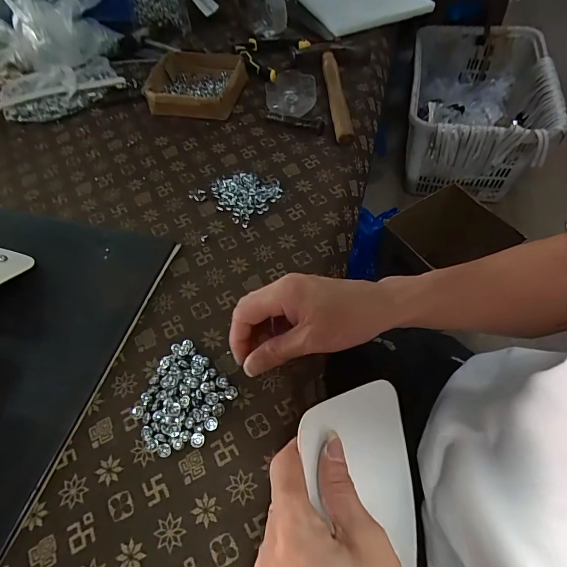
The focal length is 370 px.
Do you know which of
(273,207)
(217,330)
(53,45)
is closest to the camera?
(217,330)

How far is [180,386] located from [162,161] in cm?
33.4

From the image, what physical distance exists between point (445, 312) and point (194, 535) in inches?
10.79

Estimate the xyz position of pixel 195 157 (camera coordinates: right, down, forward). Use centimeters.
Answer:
(-12.5, -18.1, 53.1)

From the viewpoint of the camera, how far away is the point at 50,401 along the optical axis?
354 mm

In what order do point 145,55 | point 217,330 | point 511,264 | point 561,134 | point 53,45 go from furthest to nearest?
point 561,134 > point 145,55 > point 53,45 > point 217,330 > point 511,264

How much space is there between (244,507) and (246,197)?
337 millimetres

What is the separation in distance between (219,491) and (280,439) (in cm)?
6.5

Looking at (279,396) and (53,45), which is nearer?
(279,396)

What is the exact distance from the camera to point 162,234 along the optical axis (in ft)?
1.500

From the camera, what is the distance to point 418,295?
1.000ft

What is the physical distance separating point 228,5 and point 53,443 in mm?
771

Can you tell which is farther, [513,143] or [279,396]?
[513,143]

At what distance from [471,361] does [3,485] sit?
500 mm

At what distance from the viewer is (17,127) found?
23.06 inches

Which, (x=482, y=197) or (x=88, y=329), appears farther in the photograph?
(x=482, y=197)

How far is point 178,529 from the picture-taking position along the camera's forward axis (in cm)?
29.6

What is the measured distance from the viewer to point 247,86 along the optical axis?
60.1 cm

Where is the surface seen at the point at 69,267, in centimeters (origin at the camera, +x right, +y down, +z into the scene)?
(-24.8, -1.8, 43.0)

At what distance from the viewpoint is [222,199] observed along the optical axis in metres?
0.479

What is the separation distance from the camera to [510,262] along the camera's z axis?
33.0 cm

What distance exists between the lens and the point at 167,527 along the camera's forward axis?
29.8 centimetres

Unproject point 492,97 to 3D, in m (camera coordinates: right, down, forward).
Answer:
(0.833, -0.739, 1.475)
